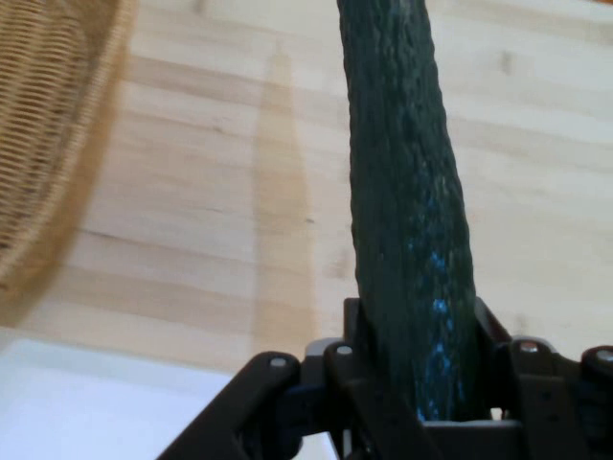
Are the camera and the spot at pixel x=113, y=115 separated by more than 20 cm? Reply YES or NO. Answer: YES
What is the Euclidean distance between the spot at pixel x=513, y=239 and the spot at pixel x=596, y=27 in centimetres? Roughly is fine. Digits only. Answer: 21
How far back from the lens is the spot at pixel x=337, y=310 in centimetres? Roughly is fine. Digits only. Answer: 38
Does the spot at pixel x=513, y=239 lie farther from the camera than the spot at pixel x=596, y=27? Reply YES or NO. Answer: NO
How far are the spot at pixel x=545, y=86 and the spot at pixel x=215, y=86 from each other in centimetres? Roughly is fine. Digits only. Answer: 25
